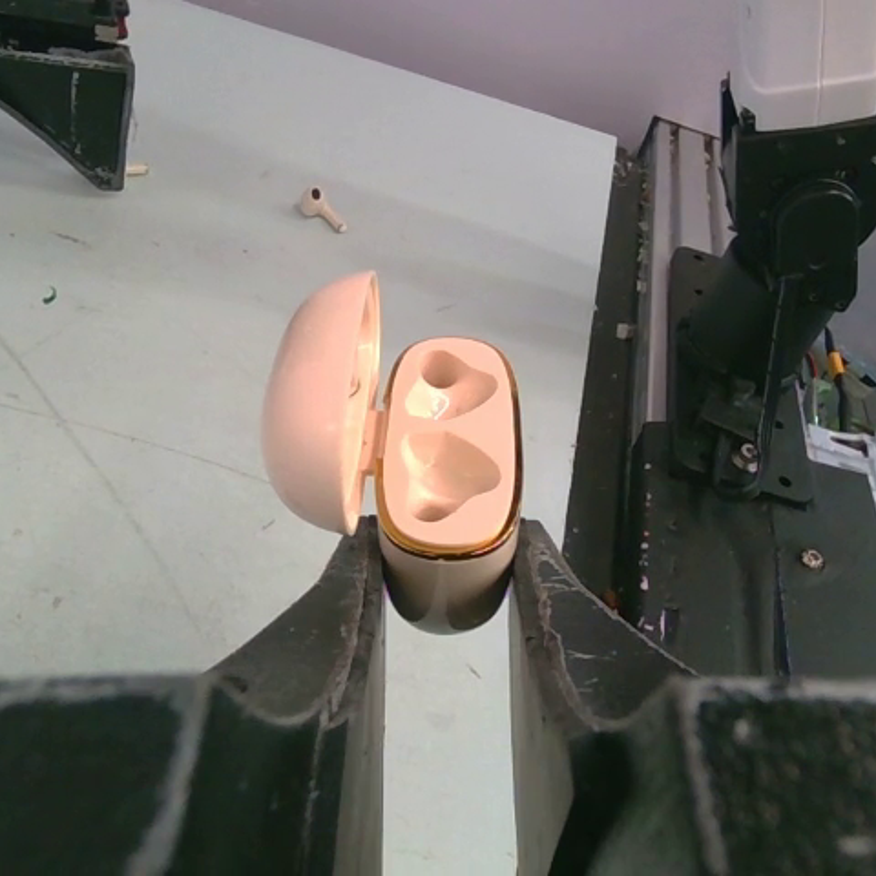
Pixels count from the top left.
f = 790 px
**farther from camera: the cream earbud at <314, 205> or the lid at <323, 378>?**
cream earbud

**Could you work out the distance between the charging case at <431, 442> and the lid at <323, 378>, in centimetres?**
2.1

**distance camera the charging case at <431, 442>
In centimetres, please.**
12.3

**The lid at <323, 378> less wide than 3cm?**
yes

